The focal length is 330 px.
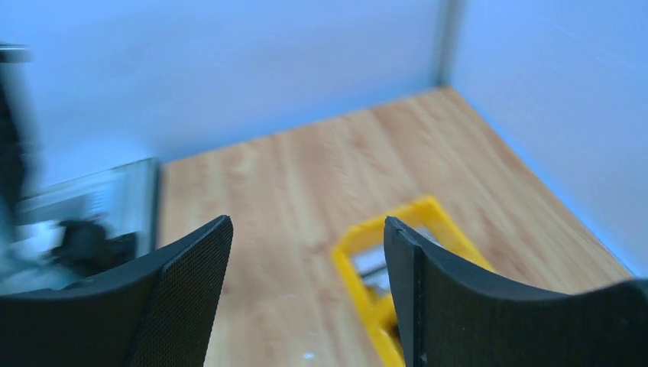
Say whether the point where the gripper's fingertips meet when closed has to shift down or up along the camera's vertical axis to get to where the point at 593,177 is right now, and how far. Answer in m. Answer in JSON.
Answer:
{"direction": "up", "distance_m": 0.025}

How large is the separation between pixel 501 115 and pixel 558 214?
0.221 meters

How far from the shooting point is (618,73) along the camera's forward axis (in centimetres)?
42.5

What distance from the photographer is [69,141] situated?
0.675m

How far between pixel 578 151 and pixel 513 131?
140mm

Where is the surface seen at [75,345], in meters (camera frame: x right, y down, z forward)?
(-0.043, 0.029, 0.057)

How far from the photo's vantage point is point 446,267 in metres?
0.086

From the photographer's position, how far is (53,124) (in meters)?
0.641

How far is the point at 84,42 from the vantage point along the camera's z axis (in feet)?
1.824

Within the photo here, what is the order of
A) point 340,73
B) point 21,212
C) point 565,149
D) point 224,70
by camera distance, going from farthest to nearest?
point 340,73
point 224,70
point 565,149
point 21,212

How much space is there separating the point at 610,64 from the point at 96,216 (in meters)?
0.904

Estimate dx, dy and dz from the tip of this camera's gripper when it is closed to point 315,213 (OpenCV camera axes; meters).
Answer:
(-0.005, 0.040, 0.458)

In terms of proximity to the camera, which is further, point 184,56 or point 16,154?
point 184,56

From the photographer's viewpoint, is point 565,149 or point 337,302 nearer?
point 337,302

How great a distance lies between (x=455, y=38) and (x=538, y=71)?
0.240 meters

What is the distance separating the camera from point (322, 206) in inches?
24.31

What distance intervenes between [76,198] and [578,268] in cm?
94.7

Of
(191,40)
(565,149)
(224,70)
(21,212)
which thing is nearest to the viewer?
(21,212)

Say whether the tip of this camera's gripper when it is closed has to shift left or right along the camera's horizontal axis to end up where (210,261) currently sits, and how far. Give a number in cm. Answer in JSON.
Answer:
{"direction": "left", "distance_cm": 3.4}

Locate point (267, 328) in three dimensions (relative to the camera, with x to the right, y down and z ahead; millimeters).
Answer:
(-79, 218, 487)

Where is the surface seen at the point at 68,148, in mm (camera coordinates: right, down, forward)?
(-533, -69, 686)

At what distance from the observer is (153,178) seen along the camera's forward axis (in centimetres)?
72.9

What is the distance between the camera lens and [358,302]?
460 mm

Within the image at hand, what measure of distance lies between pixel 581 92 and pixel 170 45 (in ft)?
2.235

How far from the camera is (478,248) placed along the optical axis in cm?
52.4

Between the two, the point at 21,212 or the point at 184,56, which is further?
the point at 184,56

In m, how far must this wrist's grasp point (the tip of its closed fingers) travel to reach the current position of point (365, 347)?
0.378
